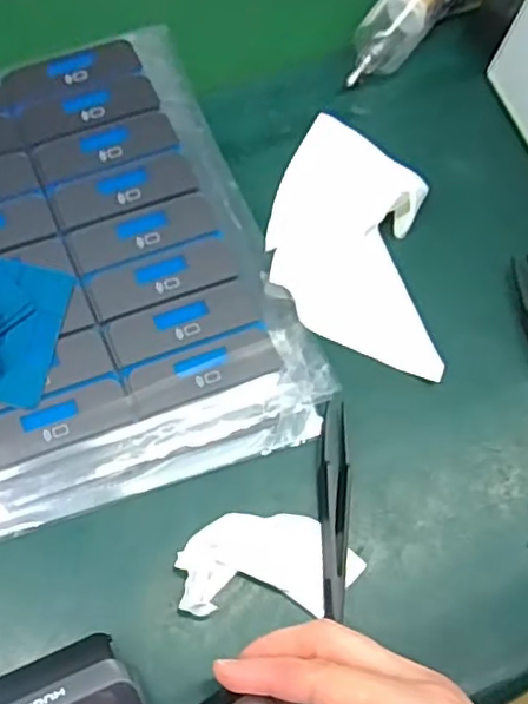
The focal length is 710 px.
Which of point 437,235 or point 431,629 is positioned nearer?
point 431,629

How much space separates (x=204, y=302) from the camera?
1.167 ft

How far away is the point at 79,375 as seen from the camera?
329 millimetres

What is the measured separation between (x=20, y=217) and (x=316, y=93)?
0.183m

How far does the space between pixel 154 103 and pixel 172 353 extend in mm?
144

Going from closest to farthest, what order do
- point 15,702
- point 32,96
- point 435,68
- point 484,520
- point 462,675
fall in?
1. point 15,702
2. point 462,675
3. point 484,520
4. point 32,96
5. point 435,68

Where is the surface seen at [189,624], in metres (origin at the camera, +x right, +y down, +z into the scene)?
(-0.033, 0.122, 0.299)

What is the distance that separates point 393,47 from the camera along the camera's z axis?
448 mm

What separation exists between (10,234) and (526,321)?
0.263m

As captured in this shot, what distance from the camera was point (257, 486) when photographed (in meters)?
0.335

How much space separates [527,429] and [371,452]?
80 mm

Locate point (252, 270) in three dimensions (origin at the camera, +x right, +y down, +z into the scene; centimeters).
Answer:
(-0.7, -3.6, 37.1)

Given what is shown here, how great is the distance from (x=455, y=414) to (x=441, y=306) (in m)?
0.059

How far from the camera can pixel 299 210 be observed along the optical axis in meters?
0.409

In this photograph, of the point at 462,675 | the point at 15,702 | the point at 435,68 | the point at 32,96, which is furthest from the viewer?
the point at 435,68

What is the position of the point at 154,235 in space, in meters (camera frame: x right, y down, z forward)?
(-0.056, -0.054, 0.369)

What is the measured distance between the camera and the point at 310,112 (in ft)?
1.432

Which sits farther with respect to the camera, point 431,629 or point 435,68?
point 435,68

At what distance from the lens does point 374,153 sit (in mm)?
428

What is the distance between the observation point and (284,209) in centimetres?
40.8

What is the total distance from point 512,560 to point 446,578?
34 mm

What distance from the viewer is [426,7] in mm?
446
